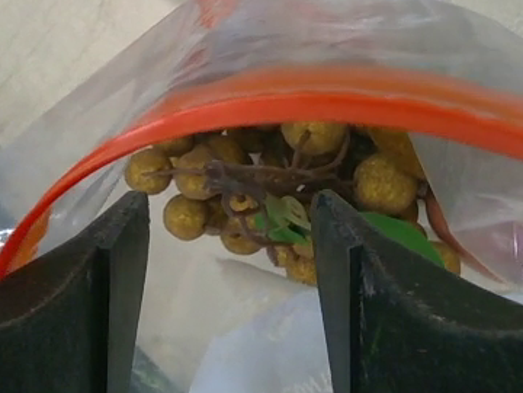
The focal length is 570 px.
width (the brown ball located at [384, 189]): 25 mm
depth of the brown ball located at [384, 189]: 226 mm
